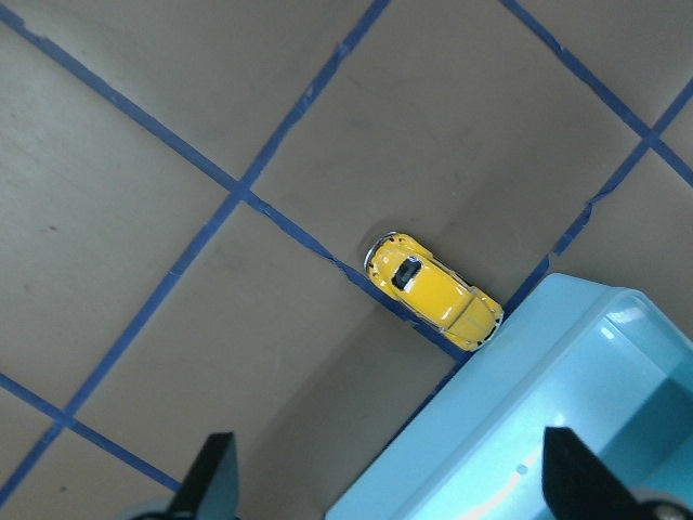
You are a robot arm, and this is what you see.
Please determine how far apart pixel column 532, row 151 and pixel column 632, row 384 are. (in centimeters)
23.3cm

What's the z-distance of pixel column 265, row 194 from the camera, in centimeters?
39.4cm

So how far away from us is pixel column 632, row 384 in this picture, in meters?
0.452m

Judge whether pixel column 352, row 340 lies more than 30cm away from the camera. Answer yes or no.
yes

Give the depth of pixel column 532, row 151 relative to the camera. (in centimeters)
40.4cm

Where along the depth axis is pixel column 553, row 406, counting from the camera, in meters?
0.450m

